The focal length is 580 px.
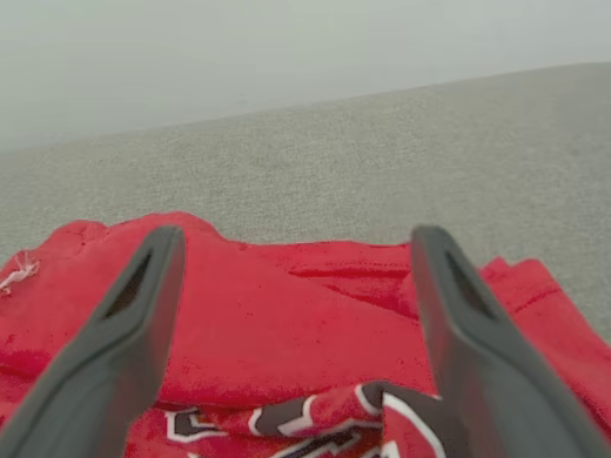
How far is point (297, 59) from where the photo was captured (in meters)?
0.575

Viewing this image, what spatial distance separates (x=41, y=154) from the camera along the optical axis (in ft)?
1.407

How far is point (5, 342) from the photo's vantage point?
20.7 cm

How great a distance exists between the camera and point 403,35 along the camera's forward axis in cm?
56.9

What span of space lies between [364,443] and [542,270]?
11.2 centimetres

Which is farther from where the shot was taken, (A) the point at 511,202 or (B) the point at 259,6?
(B) the point at 259,6

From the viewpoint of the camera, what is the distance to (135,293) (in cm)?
9.1

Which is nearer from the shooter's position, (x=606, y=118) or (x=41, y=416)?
(x=41, y=416)

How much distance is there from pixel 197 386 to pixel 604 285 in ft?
0.570

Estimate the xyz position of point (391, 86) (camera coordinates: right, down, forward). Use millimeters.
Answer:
(89, -150, 599)

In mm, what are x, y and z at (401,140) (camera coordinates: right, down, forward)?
(60, -56, 361)

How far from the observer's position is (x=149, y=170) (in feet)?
1.222

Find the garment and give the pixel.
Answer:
(270,345)

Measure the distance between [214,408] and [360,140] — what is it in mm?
222

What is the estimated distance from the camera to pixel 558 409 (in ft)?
0.235

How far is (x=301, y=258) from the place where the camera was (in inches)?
10.22

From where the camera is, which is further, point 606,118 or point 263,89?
point 263,89

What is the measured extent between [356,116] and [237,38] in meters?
0.212
